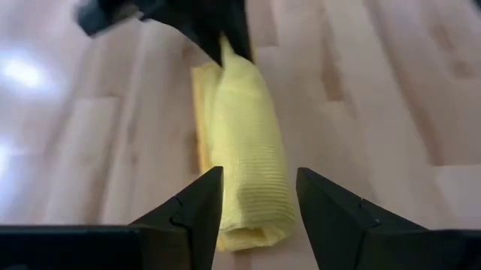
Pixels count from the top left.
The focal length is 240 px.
Right now, the yellow towel located at (237, 128) is 0.043 metres from the gripper tips.
